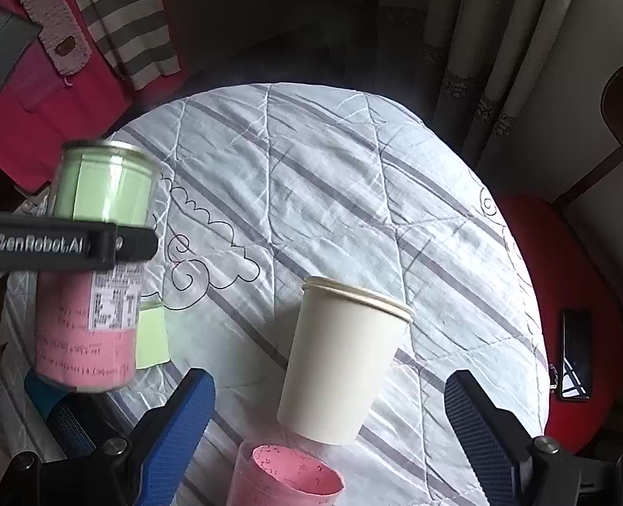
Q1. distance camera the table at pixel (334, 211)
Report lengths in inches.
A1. From where the picture was taken, the table at pixel (334, 211) is about 11.2 in away.

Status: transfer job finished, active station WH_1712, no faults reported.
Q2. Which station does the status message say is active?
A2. The active station is WH_1712.

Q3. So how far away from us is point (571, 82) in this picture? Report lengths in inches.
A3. The depth of point (571, 82) is 18.3 in.

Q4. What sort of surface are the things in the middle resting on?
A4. A round table with a quilted, striped cover

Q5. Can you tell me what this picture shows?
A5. A gripper with blue-padded jaws is open over a round table with a striped quilted cover, where a plain pale cup stands near a pink container, with a green and pink can off to the left.

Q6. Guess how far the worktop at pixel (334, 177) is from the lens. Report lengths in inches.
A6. In this image, the depth of the worktop at pixel (334, 177) is roughly 11.6 in.

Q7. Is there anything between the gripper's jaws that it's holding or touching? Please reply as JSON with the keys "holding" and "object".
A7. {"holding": false, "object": null}

